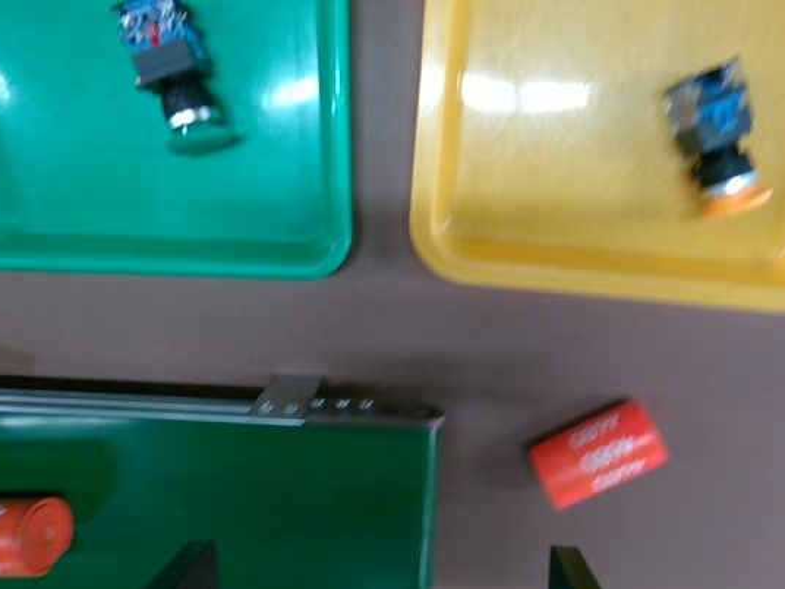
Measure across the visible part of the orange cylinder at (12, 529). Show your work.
Physical size ≈ 4.3 cm
Opposite edges: (12, 499), (13, 575)
Apparent size = sqrt((13 - 12)^2 + (575 - 499)^2) = 76 px
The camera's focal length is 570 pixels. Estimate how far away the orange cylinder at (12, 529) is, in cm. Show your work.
Distance from the camera = focal length * physical size / apparent size = 570 * 4.3 / 76 = 32.2 cm
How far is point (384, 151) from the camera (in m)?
0.345
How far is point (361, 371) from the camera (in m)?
0.394
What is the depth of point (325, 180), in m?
0.342
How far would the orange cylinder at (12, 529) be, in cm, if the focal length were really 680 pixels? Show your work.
Distance from the camera = focal length * physical size / apparent size = 680 * 4.3 / 76 = 38.5 cm
